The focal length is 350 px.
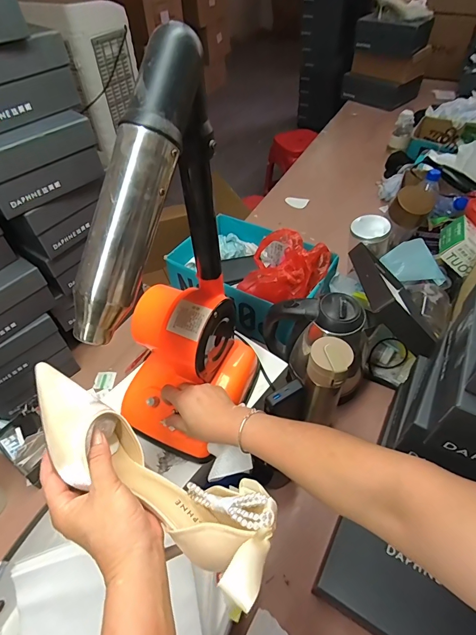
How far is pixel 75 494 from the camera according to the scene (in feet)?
1.047

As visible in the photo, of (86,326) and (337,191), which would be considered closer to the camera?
(86,326)

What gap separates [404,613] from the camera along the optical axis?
440 millimetres

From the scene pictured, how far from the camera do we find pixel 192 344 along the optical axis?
487 millimetres

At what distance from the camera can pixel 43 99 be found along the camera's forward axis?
532mm

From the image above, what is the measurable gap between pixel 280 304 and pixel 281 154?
1522 mm

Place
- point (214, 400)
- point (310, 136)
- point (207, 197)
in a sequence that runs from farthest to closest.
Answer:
point (310, 136), point (214, 400), point (207, 197)

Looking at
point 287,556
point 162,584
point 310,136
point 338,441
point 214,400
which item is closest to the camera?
point 162,584

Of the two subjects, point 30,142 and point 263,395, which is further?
point 263,395

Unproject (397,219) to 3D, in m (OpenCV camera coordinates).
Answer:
(0.373, -0.229, 0.827)

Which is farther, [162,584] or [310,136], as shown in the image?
[310,136]

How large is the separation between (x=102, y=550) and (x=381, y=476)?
0.243 meters

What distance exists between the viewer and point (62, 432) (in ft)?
1.087

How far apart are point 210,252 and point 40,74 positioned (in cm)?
36.5

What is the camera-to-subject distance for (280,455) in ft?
1.285

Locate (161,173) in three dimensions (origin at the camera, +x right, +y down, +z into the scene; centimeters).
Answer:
(-6.7, -12.6, 31.0)

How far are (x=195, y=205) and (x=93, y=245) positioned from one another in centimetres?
15.5

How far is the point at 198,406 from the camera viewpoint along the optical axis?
1.589 ft

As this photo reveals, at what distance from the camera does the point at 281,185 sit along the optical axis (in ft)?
4.082

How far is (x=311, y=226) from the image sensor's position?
1.147 metres

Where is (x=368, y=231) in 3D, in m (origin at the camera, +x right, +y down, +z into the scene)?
(0.298, -0.196, 0.810)

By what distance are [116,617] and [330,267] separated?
0.704 metres

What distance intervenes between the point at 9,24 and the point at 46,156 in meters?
0.154
